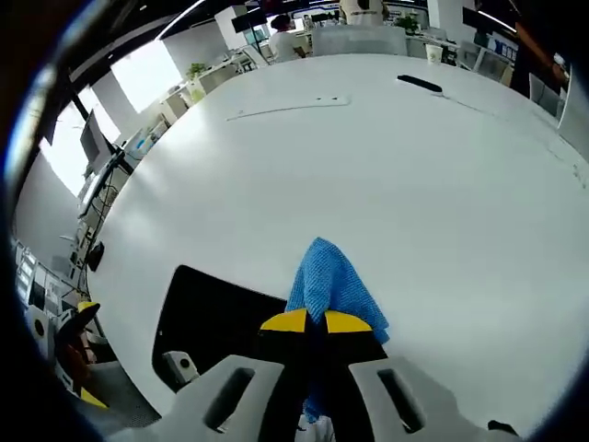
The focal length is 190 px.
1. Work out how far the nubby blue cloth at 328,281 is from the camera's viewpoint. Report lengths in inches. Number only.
4.3
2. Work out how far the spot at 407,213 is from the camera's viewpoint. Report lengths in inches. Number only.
6.9
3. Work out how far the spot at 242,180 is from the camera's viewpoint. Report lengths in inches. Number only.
10.2
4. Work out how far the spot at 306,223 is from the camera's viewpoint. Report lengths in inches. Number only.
7.7
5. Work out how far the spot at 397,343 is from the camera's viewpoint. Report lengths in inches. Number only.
4.7
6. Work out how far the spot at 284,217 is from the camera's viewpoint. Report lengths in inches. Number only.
8.1
